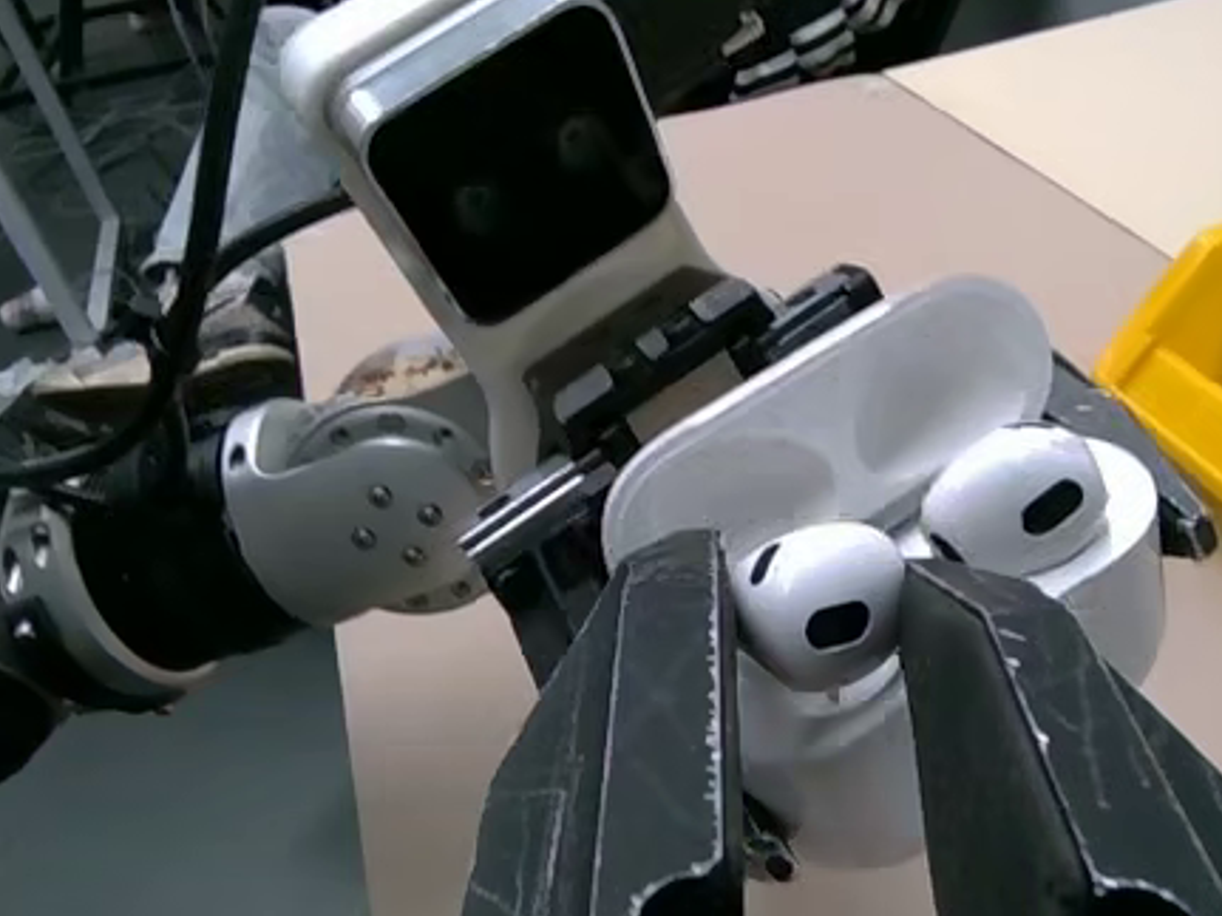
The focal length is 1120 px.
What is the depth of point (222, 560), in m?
0.25
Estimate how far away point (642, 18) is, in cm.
16.9
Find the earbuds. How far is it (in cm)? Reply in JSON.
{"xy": [826, 599], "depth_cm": 10.4}
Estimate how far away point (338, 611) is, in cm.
26.4
